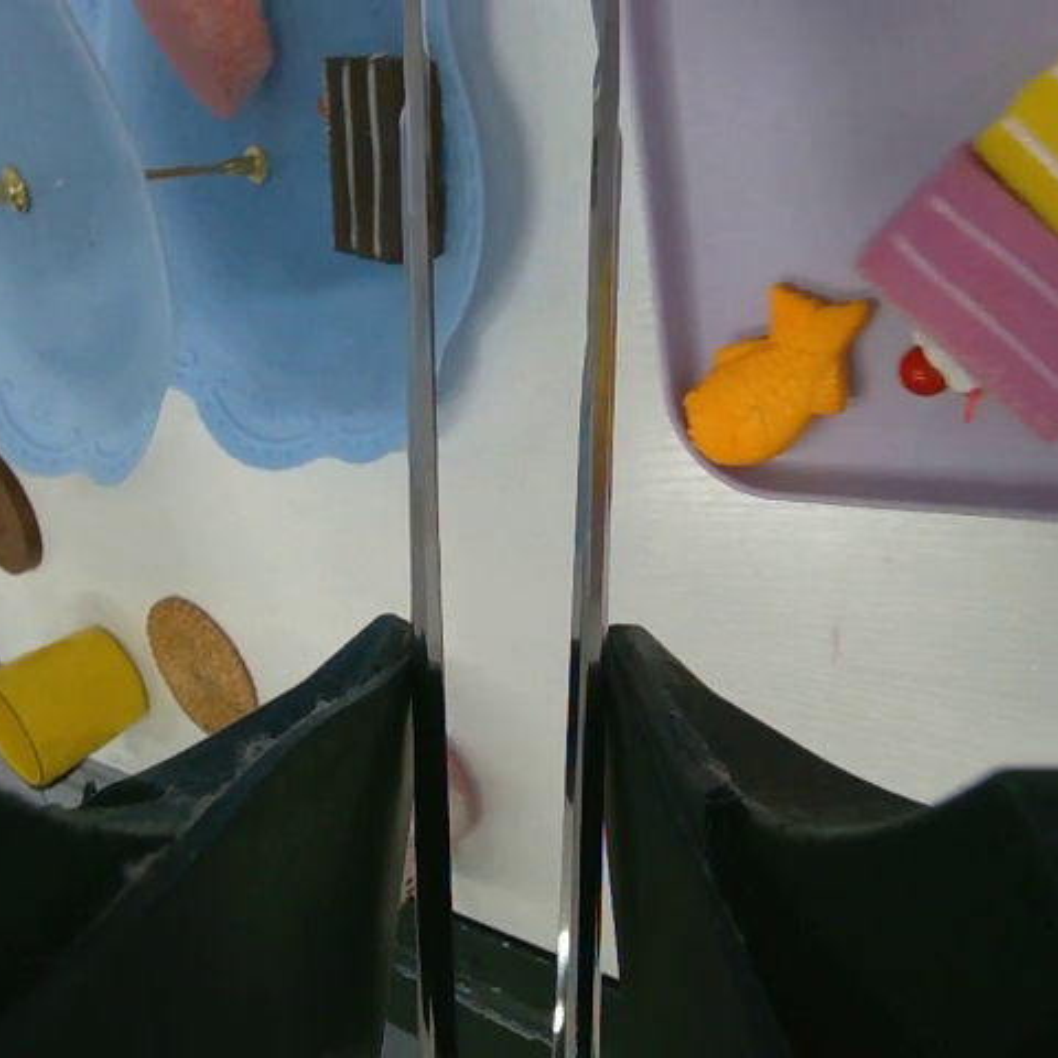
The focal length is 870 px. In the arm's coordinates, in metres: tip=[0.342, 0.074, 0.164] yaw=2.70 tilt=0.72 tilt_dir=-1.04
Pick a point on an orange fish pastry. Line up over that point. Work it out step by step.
Orange fish pastry: pixel (776, 380)
Spot straight below the gripper: (793, 409)
Gap right in the image ~ -0.007 m
Gap up in the image ~ 0.007 m
Image right, in the arm's axes = (cos(yaw), sin(yaw)) = (cos(2.70), sin(2.70)) = (-0.904, 0.427)
Image up, in the arm's axes = (-sin(yaw), cos(yaw)) = (-0.427, -0.904)
Move = gap right * image right + gap up * image up = -0.007 * (-0.904, 0.427) + 0.007 * (-0.427, -0.904) = (0.003, -0.009) m
Target = tip + move = (0.342, 0.074) + (0.003, -0.009) = (0.345, 0.065) m
Distance to move = sqrt(0.003**2 + (-0.009)**2) = 0.009 m
Lined up to begin with (within 0.02 m)? 0.009 < 0.02, so yes
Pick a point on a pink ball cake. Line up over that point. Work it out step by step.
Pink ball cake: pixel (966, 263)
Spot straight below the gripper: (793, 409)
Gap right in the image ~ 0.038 m
Gap up in the image ~ 0.048 m
Image right, in the arm's axes = (cos(yaw), sin(yaw)) = (cos(2.70), sin(2.70)) = (-0.904, 0.427)
Image up, in the arm's axes = (-sin(yaw), cos(yaw)) = (-0.427, -0.904)
Move = gap right * image right + gap up * image up = 0.038 * (-0.904, 0.427) + 0.048 * (-0.427, -0.904) = (-0.055, -0.027) m
Target = tip + move = (0.342, 0.074) + (-0.055, -0.027) = (0.287, 0.047) m
Distance to move = sqrt((-0.055)**2 + (-0.027)**2) = 0.061 m
Lined up to begin with (within 0.02 m)? 0.061 >= 0.02, so no
